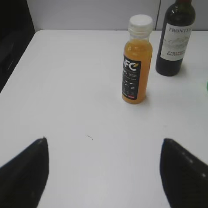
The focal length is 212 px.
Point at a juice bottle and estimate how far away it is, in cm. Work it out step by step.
Location: (137, 60)
Edge pixels: (123, 58), (150, 60)
Apparent size = sqrt((150 - 123)^2 + (60 - 58)^2) = 27 px
Actual size ≈ 5.0 cm
Distance = focal length * actual size / apparent size = 212 * 5.0 / 27 = 39.3 cm
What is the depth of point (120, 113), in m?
0.452
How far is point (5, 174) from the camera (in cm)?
8.0
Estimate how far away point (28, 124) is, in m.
0.436
